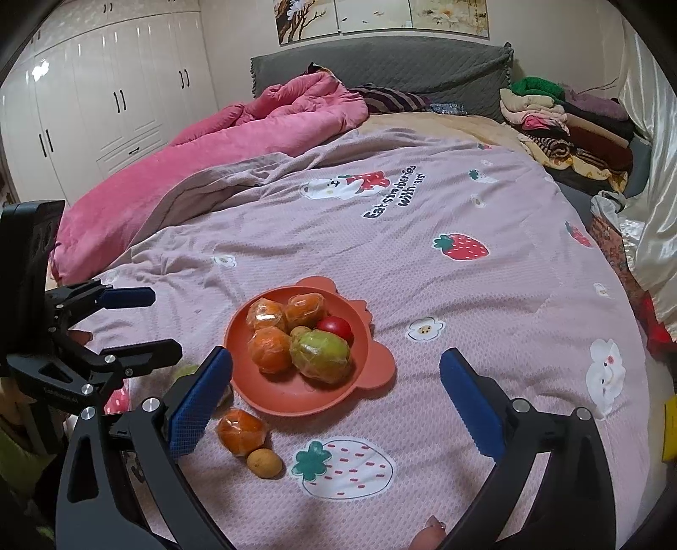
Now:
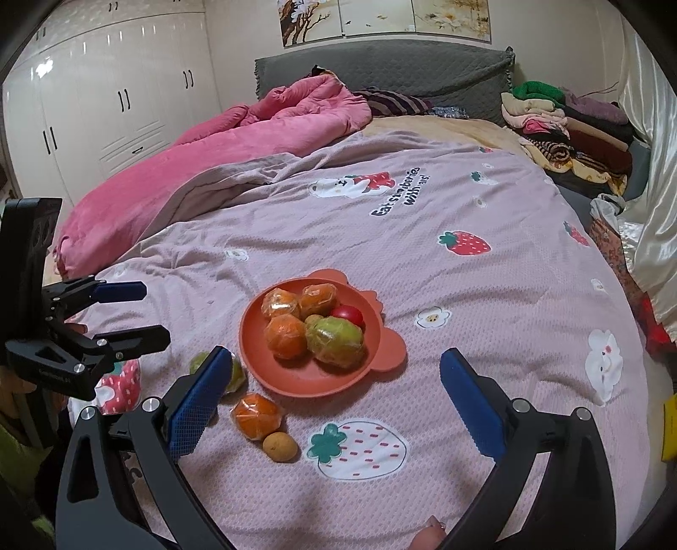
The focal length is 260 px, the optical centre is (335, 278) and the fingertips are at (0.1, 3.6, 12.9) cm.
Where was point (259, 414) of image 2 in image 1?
[242, 431]
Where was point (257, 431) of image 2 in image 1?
[240, 448]
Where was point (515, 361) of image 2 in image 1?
[512, 376]
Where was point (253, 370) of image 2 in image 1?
[236, 385]
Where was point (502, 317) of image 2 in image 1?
[499, 329]
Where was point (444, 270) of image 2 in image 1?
[439, 277]
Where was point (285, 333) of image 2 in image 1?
[268, 348]
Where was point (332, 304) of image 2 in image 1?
[319, 315]
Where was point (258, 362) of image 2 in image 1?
[242, 377]
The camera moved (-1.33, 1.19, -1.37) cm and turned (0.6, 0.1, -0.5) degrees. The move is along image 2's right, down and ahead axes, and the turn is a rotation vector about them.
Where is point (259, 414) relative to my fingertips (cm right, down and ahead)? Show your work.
Same point in image 1: (242, 431)
Lens distortion: too large to triangulate
Estimated depth ~ 17.4 cm
Right of the camera ~ -5.9 cm
Down from the camera ~ 10.5 cm
From the fingertips = (right, down, depth) - fingertips = (-5.9, 10.5, 17.4) - (0.1, 3.6, 12.9) = (-6.0, 6.9, 4.5) cm
Between the fingers? no
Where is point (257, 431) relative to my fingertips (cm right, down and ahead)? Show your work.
Same point in image 1: (240, 448)
Lens distortion: too large to triangulate
Estimated depth ~ 17.0 cm
Right of the camera ~ -6.1 cm
Down from the camera ~ 11.9 cm
From the fingertips = (right, down, depth) - fingertips = (-6.1, 11.9, 17.0) - (0.1, 3.6, 12.9) = (-6.2, 8.3, 4.1) cm
Between the fingers? no
